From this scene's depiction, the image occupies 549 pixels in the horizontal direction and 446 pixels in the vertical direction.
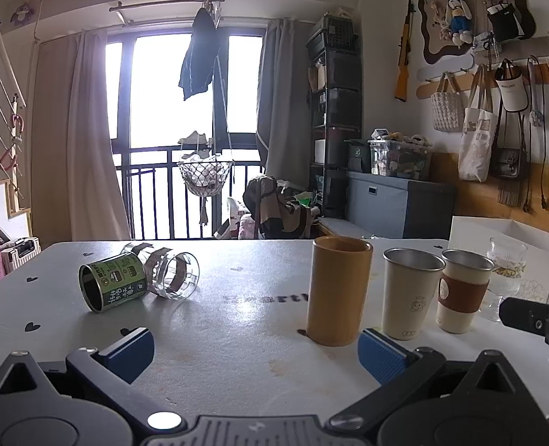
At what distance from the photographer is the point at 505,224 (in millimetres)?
655

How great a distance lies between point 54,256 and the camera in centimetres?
59.1

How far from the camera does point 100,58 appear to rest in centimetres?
212.8

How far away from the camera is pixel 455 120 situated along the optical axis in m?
1.433

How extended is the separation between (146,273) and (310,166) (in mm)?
2259

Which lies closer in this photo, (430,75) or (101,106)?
(430,75)

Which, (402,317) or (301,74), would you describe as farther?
(301,74)

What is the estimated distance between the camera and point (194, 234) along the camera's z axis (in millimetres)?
2749

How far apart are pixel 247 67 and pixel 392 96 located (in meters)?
1.301

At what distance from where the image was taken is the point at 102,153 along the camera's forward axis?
2.303 meters

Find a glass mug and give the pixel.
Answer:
(174, 275)

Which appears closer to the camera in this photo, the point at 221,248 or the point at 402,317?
the point at 402,317

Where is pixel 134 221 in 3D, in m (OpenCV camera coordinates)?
(-1.270, -0.035, 2.624)

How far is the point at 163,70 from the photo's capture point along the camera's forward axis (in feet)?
8.001

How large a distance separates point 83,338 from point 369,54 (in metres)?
2.352

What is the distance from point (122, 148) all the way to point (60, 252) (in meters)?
2.164

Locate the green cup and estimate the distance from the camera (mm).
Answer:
(114,283), 372 mm

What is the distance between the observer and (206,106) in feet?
8.404

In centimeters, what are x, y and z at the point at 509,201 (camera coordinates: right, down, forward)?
(107.0, -13.4, 110.2)
